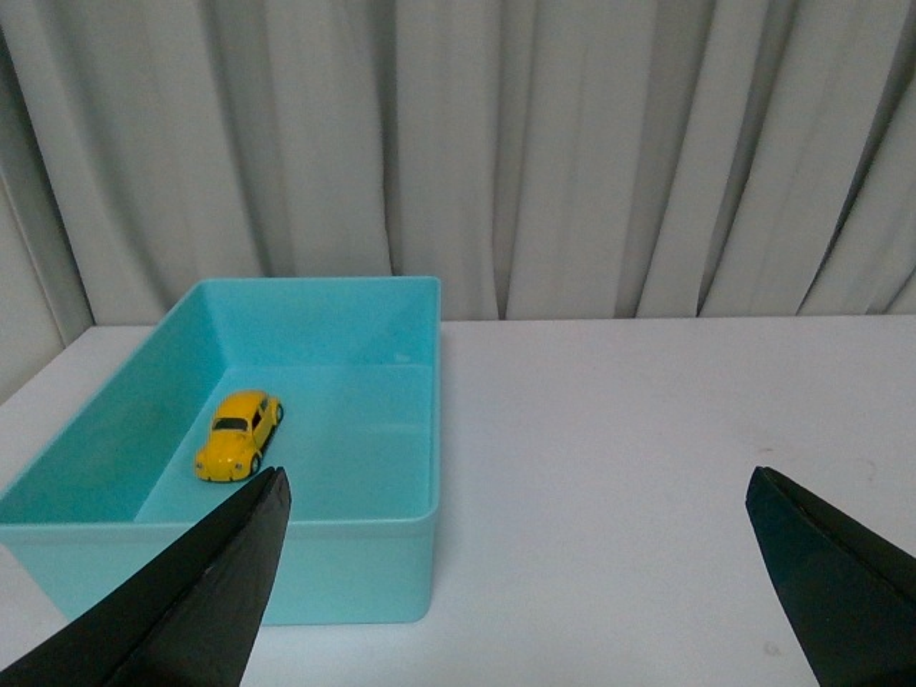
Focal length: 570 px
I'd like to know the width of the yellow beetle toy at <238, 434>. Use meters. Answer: roughly 0.045 meters
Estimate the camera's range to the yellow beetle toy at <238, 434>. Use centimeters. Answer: That's 44.3 centimeters.
